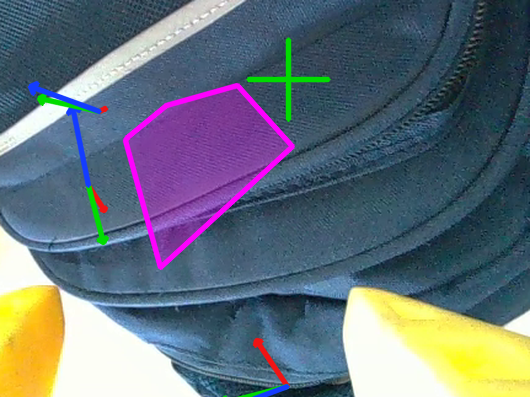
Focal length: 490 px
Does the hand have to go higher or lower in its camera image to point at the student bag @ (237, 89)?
Up.

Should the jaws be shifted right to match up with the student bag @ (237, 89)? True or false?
True.

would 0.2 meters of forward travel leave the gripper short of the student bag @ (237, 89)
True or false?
False.

